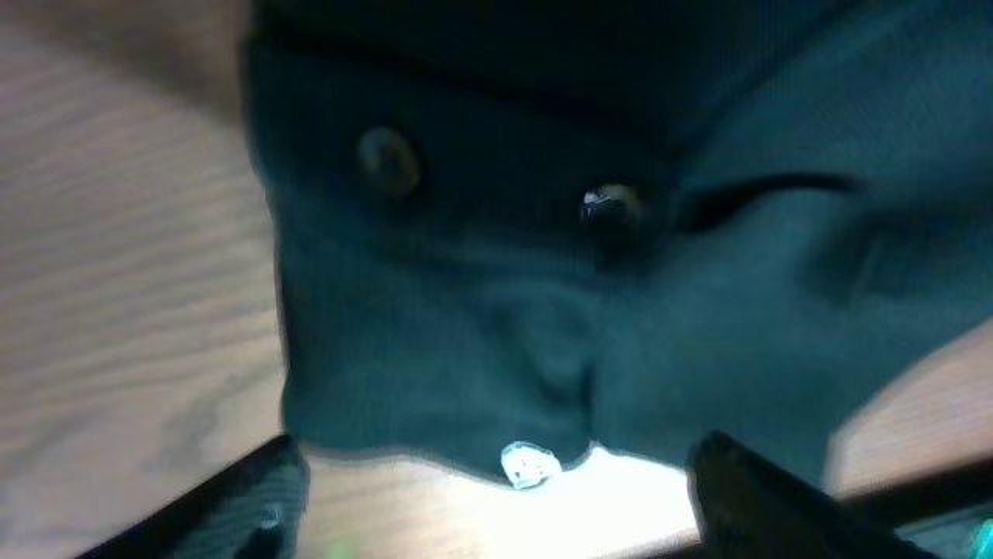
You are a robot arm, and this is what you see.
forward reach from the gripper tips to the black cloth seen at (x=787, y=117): 0.060 meters
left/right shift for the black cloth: right: 0.073 meters
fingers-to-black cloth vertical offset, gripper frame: up: 0.054 meters
